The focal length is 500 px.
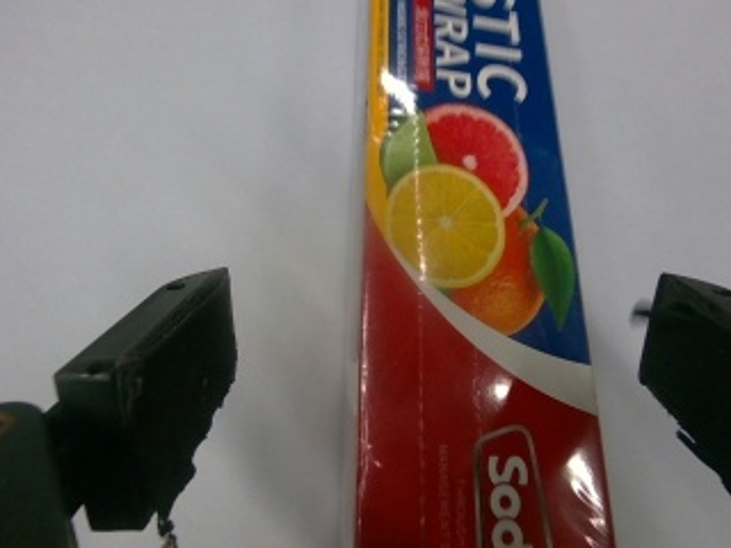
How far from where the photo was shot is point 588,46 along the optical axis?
21.8 cm

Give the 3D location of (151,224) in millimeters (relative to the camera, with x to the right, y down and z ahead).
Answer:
(-71, -16, 168)

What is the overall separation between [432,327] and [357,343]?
0.017 m

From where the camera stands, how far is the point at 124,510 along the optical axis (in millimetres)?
67

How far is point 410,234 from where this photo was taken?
0.116 m

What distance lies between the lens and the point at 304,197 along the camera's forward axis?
177 mm

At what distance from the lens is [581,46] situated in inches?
8.55

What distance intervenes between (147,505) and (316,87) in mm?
164

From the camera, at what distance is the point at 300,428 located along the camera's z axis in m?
0.151

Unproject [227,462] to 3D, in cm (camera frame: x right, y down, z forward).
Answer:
(-4.0, 5.5, 14.6)

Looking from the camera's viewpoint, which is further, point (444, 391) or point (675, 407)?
point (444, 391)

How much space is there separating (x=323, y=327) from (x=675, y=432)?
0.406 feet

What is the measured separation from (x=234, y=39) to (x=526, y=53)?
118 mm

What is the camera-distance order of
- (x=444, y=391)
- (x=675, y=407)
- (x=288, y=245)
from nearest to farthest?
(x=675, y=407), (x=444, y=391), (x=288, y=245)

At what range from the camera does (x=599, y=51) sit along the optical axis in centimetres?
21.7

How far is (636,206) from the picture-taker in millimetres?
191

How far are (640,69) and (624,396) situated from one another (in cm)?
14.7

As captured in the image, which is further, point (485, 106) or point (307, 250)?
point (307, 250)

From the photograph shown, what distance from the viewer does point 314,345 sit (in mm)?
160

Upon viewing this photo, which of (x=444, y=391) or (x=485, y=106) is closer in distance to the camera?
(x=444, y=391)

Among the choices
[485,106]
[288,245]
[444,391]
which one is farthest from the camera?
[288,245]

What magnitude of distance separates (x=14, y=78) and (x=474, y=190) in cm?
17.0

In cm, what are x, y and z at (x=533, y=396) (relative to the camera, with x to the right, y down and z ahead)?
(3.6, 2.6, 10.4)
